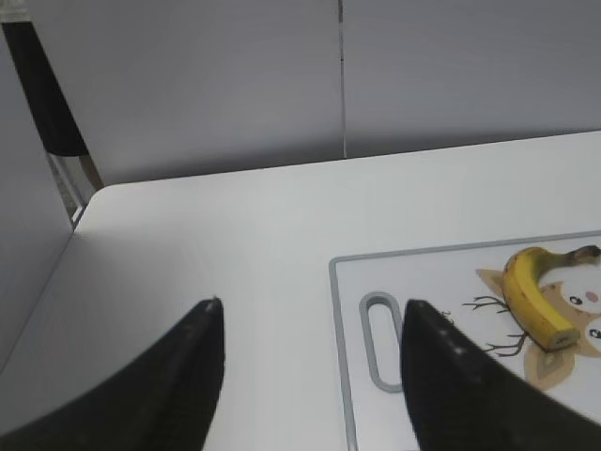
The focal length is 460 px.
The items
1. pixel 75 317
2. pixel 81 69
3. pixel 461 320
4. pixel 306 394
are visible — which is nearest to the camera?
pixel 306 394

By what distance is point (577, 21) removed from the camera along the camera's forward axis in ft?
2.008

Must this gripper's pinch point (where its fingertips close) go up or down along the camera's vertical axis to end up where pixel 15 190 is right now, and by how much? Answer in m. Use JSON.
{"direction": "up", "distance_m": 0.056}

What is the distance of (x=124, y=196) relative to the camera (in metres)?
0.712

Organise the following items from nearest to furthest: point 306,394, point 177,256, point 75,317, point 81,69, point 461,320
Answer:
1. point 306,394
2. point 461,320
3. point 75,317
4. point 177,256
5. point 81,69

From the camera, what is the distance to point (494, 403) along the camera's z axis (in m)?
0.073

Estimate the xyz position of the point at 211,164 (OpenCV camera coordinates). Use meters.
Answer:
(-0.148, -0.075, 0.751)

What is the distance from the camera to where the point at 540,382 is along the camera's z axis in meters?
0.405

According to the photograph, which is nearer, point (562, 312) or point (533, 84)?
point (562, 312)

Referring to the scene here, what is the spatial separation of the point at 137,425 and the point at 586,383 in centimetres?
44.4

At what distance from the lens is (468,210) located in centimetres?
59.0

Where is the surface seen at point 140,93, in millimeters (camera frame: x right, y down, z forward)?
(-233, -169, 668)

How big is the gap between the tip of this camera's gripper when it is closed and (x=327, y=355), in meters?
0.354

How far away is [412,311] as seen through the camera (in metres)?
0.109

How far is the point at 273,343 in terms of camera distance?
474 millimetres

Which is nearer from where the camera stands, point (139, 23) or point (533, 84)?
point (139, 23)

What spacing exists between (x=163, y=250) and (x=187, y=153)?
19.3 centimetres

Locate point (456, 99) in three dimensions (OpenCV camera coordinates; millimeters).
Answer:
(229, -166, 688)

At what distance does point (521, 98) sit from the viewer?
683 millimetres

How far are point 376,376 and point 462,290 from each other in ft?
0.447

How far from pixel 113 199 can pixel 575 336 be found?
62.2cm

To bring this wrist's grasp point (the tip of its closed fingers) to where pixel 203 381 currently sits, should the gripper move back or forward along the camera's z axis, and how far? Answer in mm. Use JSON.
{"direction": "back", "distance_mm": 19}

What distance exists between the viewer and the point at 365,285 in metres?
0.511

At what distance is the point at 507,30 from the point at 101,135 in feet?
1.966

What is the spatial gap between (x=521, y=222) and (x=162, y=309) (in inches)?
17.23

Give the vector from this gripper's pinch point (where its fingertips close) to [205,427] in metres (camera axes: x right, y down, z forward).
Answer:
(-0.024, 0.016, -0.015)

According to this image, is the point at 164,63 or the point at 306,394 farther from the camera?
the point at 164,63
